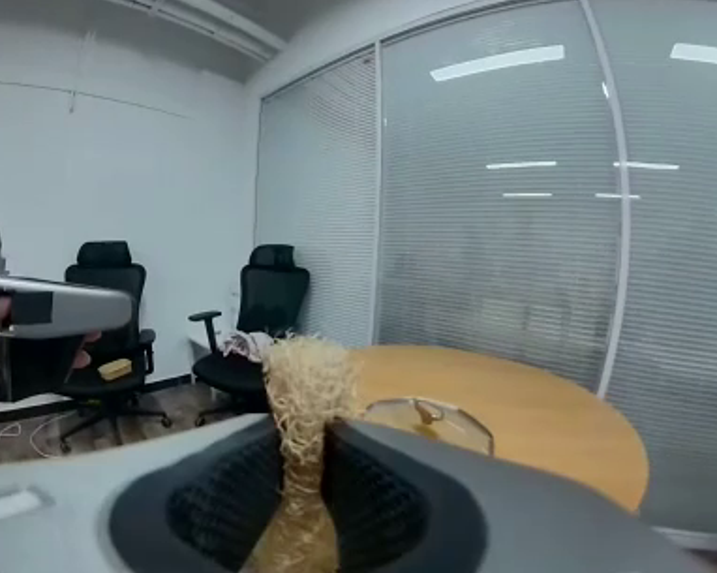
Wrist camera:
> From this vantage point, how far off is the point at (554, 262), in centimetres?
107.1 cm
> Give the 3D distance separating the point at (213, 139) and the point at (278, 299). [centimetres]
138.2 cm
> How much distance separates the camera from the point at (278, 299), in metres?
1.769 m
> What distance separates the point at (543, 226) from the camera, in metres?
1.084 m
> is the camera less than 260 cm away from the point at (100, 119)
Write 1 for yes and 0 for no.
1
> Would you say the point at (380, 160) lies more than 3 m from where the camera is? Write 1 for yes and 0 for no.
0
